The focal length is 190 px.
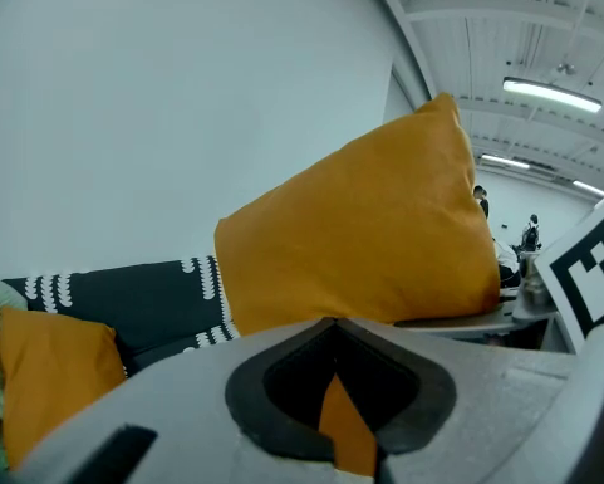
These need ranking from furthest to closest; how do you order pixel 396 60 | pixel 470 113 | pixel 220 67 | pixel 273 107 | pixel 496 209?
pixel 496 209 → pixel 470 113 → pixel 396 60 → pixel 273 107 → pixel 220 67

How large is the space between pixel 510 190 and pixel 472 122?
8.283ft

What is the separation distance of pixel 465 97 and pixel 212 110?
329.1 cm

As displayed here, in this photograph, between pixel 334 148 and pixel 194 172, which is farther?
pixel 334 148

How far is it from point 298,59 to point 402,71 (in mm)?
1626

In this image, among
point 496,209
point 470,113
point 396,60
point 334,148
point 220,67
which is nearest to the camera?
point 220,67

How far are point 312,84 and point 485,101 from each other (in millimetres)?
2885

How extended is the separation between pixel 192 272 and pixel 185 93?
2.184 ft

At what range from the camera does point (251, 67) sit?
623 mm

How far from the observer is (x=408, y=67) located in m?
1.384

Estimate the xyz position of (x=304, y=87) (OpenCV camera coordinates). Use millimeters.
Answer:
(-15, -807, 819)

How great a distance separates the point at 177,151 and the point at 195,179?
12.2cm

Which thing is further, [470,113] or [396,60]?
[470,113]

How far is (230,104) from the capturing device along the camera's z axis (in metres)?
0.649

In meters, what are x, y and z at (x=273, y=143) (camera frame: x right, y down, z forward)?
(-0.150, -0.465, 0.846)

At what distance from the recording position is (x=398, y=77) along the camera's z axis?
1545mm

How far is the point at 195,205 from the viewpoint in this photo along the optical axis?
2.347 feet

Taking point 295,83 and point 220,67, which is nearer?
point 220,67

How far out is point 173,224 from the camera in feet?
2.236

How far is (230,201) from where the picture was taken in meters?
0.814

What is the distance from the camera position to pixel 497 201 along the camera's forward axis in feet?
10.436

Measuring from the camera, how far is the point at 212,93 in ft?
1.925

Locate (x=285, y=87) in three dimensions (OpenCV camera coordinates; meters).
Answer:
(-0.106, -0.741, 0.758)
